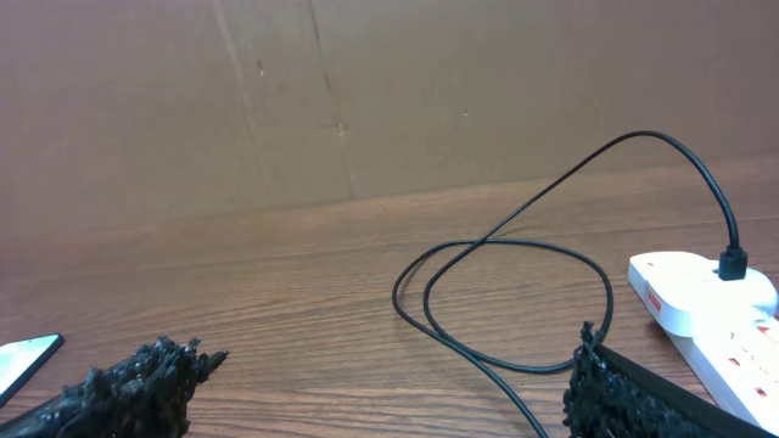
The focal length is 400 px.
The gripper needs to line up with the socket at column 713, row 303; what side-to-side move does that take?
=> 8.4 inches right.
Would moving the gripper 3 inches in its pointing direction leave it still before the socket at column 713, row 303?
=> Yes.
